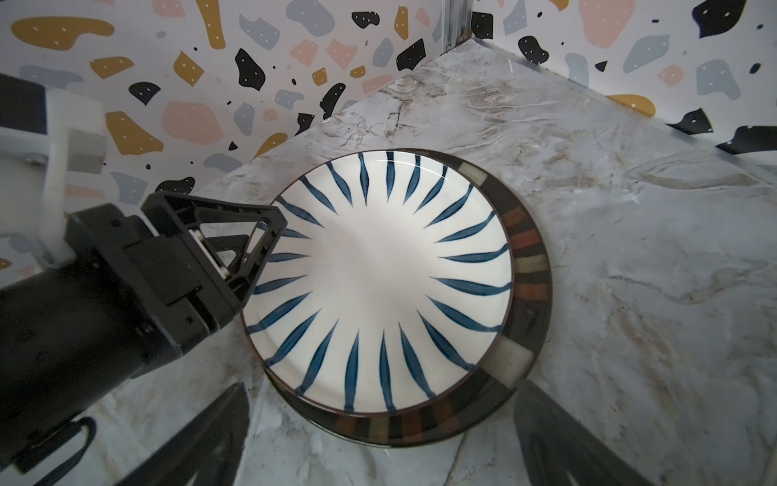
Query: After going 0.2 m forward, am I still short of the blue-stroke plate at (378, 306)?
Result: no
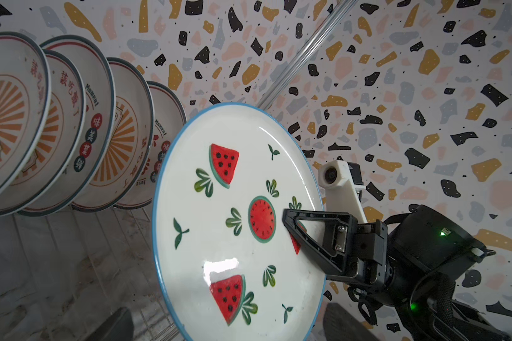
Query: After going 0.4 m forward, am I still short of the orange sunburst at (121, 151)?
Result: no
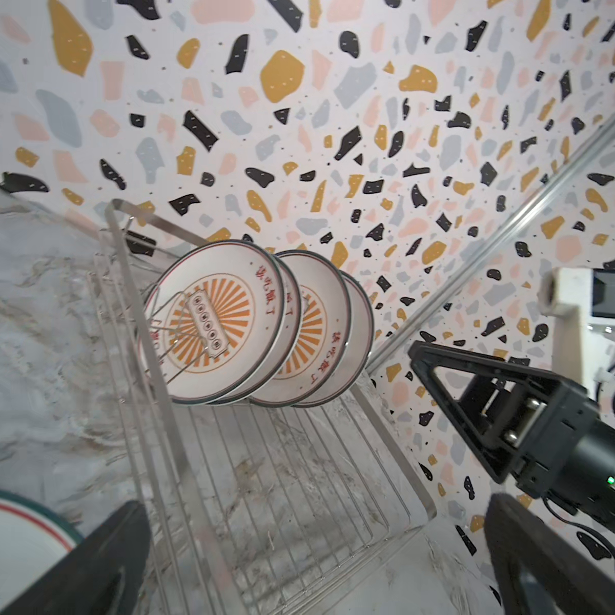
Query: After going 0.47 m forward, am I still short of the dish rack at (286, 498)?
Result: no
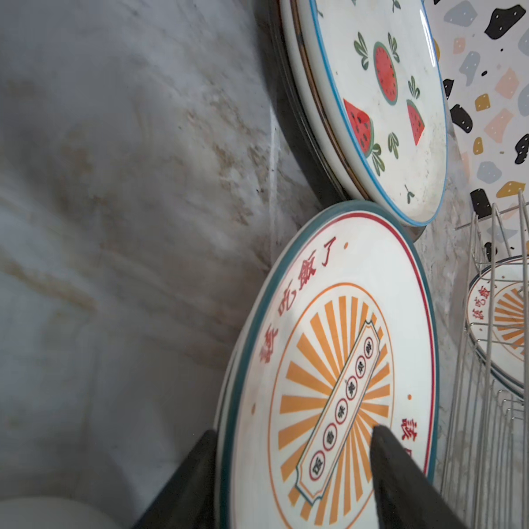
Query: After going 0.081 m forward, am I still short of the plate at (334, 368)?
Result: no
